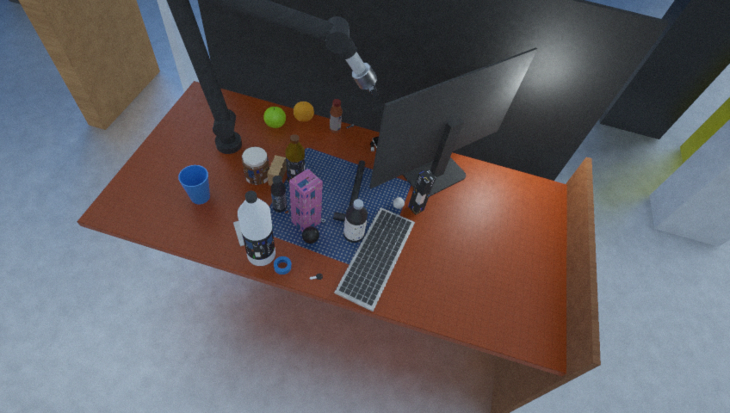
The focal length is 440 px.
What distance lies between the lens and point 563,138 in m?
1.739

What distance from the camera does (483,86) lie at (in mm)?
1390

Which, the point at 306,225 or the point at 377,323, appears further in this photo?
the point at 377,323

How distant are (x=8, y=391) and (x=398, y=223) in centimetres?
162.6

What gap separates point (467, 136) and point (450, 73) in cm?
25.9

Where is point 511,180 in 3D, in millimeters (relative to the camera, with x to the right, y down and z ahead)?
(566, -101, 1686)

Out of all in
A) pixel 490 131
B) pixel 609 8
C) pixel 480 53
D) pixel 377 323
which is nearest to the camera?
pixel 609 8

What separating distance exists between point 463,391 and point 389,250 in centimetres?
83.6

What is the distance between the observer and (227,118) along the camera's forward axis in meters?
1.509

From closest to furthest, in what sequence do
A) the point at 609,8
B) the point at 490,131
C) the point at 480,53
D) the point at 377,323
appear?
the point at 609,8 < the point at 480,53 < the point at 490,131 < the point at 377,323

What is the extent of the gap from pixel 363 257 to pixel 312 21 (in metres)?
0.721

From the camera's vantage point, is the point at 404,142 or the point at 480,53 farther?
the point at 480,53

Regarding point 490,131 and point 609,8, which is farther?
point 490,131

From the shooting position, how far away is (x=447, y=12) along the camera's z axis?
1471mm

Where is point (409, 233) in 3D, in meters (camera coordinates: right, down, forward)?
(0.150, 0.092, 1.479)

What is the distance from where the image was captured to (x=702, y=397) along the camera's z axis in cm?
194.0

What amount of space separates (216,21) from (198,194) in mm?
785

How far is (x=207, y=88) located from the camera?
4.545 feet

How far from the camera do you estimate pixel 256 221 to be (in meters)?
1.175

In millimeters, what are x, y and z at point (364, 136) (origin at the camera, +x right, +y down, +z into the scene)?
(-2, -279, 1740)

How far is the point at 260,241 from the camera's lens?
1.250 metres

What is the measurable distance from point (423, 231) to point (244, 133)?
30.82 inches

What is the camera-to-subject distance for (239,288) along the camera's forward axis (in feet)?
6.590
